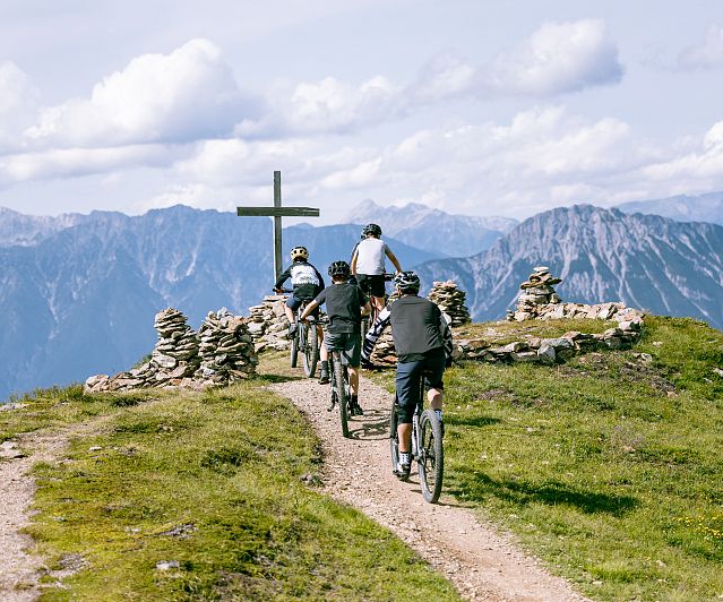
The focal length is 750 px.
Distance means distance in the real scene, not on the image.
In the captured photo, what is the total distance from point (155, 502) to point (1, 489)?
2746 mm

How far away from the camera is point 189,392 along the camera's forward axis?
818 inches

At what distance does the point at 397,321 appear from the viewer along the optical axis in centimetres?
1268

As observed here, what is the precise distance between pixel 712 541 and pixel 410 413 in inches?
219

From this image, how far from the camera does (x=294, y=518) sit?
11.2m

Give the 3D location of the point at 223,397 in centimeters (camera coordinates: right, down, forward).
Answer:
(-357, 250, 1937)

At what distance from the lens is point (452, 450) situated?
15.8 metres

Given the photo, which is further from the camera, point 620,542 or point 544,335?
point 544,335

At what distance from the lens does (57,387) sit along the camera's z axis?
21.2 metres

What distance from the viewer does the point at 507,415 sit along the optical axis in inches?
761

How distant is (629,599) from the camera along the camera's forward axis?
10.1 metres

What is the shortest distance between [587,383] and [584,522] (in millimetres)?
11194

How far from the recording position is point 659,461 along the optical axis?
16.8 metres

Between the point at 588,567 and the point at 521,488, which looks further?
the point at 521,488

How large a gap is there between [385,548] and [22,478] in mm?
6392

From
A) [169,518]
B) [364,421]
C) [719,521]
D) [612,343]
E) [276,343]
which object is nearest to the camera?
[169,518]

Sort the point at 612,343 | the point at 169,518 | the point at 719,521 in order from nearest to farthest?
the point at 169,518 → the point at 719,521 → the point at 612,343

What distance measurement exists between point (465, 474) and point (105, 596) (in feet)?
25.9

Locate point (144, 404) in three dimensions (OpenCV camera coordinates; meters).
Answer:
(-5.56, 2.65, 19.19)

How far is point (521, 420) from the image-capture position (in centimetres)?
1886

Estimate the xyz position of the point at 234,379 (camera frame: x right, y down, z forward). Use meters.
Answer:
(-3.86, 2.40, 22.81)

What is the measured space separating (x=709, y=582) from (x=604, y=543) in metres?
1.54
